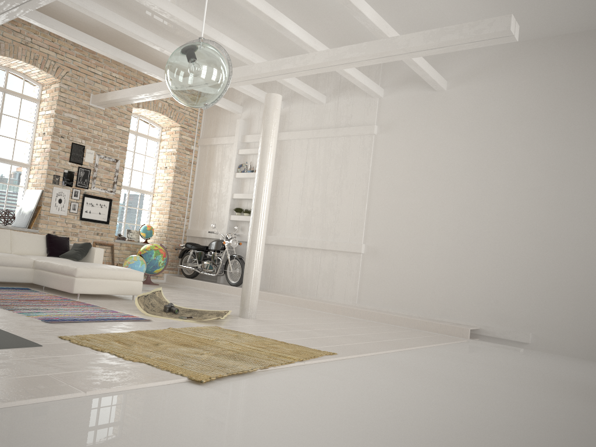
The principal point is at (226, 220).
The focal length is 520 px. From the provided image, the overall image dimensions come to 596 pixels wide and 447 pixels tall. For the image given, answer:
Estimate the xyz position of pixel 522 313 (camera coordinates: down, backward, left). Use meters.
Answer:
(1.39, -7.79, -4.44)

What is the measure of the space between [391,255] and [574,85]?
3.77m

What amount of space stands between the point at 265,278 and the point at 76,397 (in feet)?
27.6

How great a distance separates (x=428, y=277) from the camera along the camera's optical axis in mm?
8766

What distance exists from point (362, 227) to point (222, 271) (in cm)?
330

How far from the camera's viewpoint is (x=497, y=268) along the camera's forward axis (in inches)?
318

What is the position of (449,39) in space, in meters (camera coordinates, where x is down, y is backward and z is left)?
(-2.03, -5.79, -2.49)

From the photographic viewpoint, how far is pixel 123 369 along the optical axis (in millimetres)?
3358

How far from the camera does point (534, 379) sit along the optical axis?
5044 millimetres

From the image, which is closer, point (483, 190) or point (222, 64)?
point (222, 64)

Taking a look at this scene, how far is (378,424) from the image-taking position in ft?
9.55

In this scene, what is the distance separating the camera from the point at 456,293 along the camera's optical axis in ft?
27.7

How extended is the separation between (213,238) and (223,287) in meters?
1.51

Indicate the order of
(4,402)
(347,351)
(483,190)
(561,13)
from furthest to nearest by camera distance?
(483,190) → (561,13) → (347,351) → (4,402)

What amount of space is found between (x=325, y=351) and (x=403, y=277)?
455 cm

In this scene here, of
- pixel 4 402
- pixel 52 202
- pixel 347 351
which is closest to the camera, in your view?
pixel 4 402

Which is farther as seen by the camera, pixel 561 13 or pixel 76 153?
pixel 76 153

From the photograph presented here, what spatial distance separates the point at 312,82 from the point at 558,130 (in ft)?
15.3

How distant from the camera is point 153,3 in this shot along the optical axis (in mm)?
7113

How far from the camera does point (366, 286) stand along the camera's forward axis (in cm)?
947

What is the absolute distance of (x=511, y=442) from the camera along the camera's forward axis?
9.46 feet

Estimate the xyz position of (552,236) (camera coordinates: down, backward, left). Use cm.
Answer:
(23, -766, -481)

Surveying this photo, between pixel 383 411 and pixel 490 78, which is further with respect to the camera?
pixel 490 78
